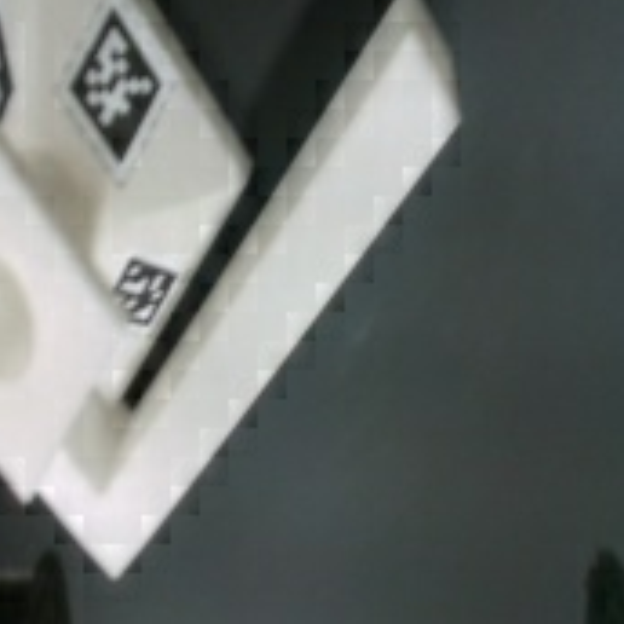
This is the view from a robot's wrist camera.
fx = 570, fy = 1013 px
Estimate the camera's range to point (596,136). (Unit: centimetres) Point (596,136) has a depth from the camera of 18.5 centimetres.
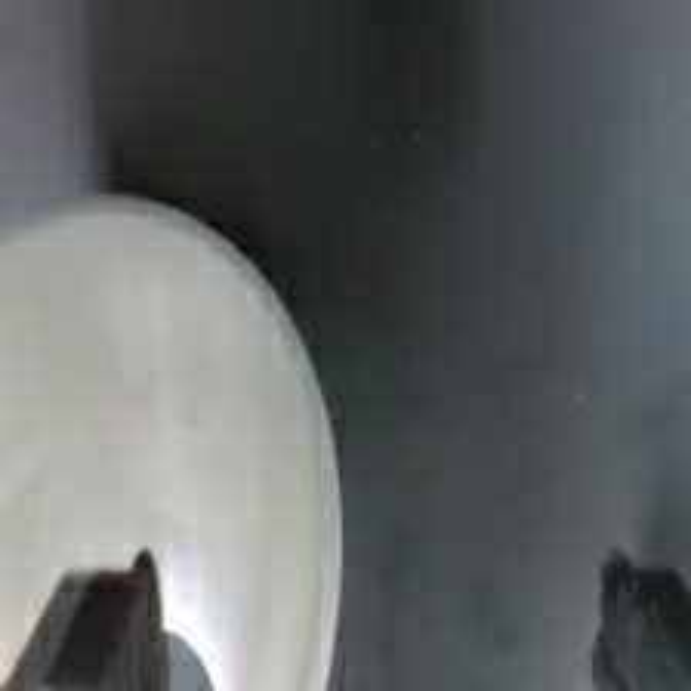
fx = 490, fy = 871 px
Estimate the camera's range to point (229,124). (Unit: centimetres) Point (229,124) has a depth from the camera of 10.7 centimetres.
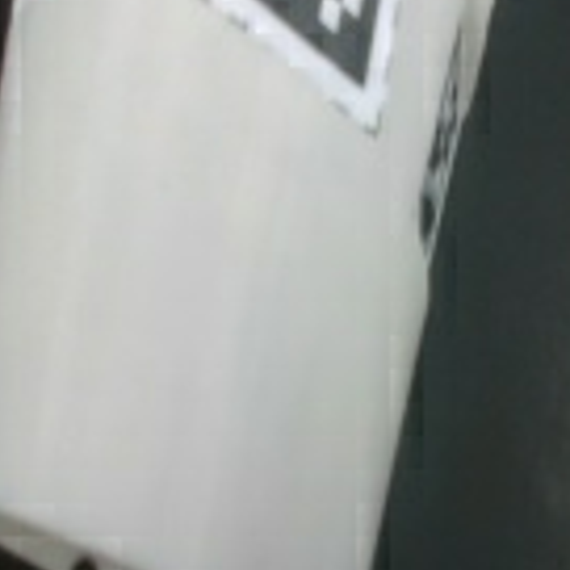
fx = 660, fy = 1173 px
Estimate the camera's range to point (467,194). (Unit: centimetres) Point (467,194) has a depth from the camera of 15.2 centimetres.
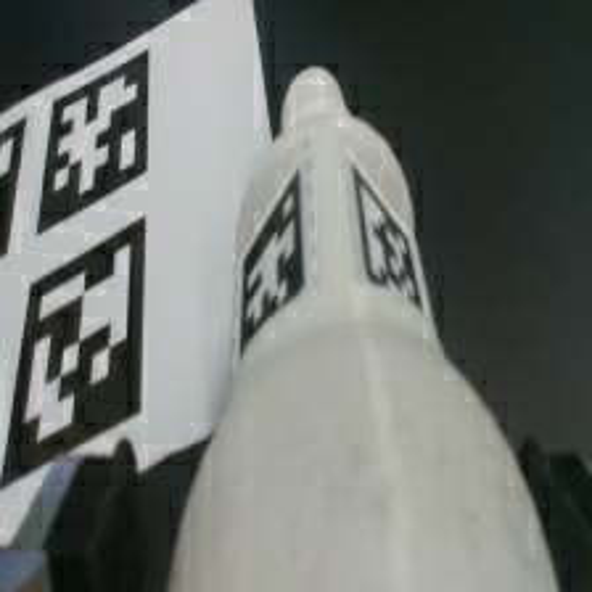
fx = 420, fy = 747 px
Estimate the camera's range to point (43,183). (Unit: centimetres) Point (43,183) has a depth from the camera of 18.5 centimetres.
